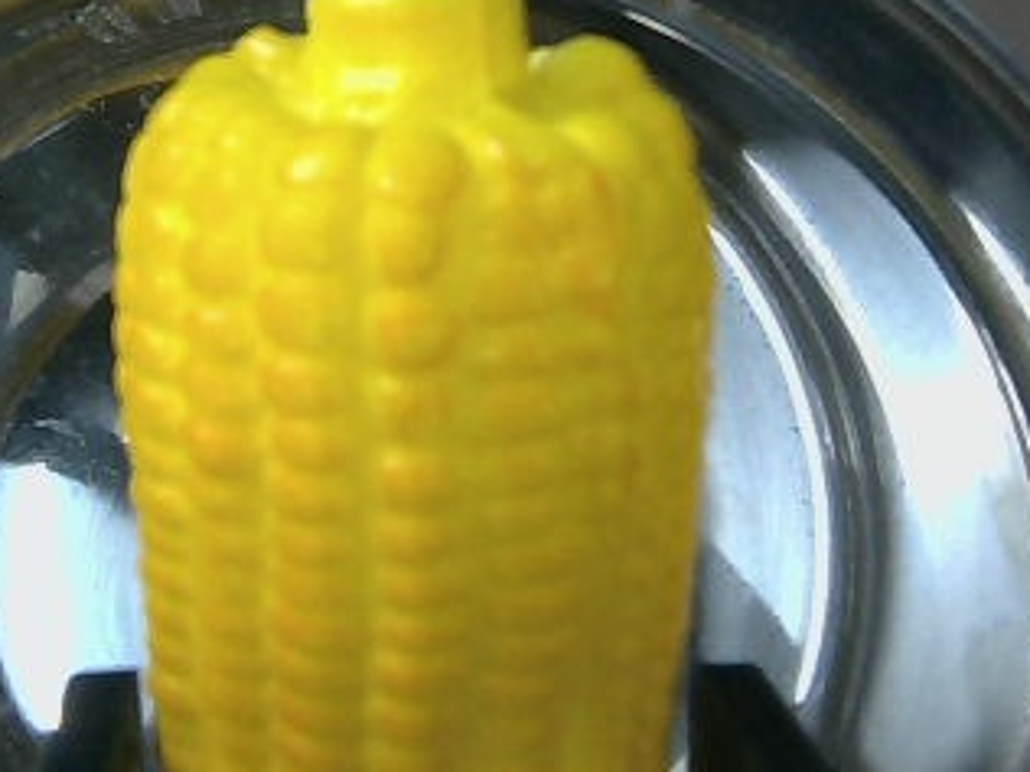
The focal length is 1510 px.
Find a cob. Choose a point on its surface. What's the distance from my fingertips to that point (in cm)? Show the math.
Where the fingertips would meet: at (412, 748), depth ≈ 16.0 cm
Cob: at (412, 281), depth ≈ 13.2 cm
Forward = object depth - fingertip depth = 13.2 - 16.0 = -2.8 cm
Right of the fingertips ≈ -0.2 cm
Down from the fingertips ≈ -5.1 cm
Straight-line distance = √(forward² + right² + down²) = √((-2.8)² + (-0.2)² + (-5.1)²) = 5.8 cm
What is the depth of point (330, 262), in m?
0.133
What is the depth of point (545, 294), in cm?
13.4
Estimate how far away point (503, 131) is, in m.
0.134
